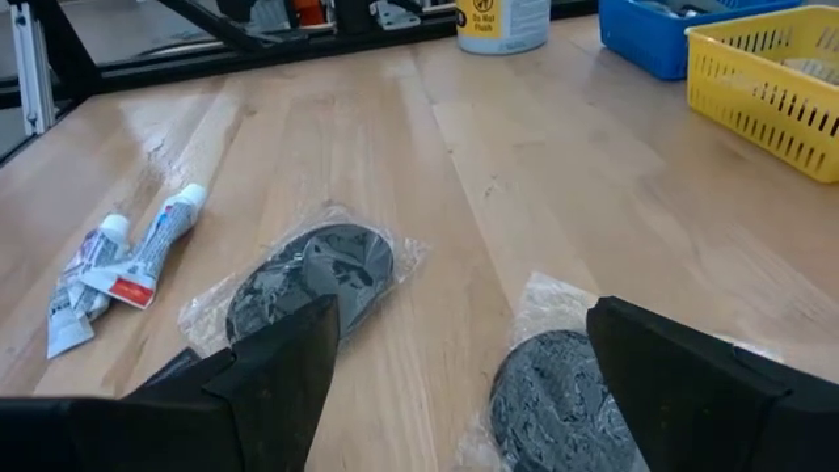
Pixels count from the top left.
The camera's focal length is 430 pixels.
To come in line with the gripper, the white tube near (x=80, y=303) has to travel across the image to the right.
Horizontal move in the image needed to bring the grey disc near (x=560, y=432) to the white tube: left.
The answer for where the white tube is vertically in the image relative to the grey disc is up.
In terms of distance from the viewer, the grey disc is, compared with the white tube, closer.
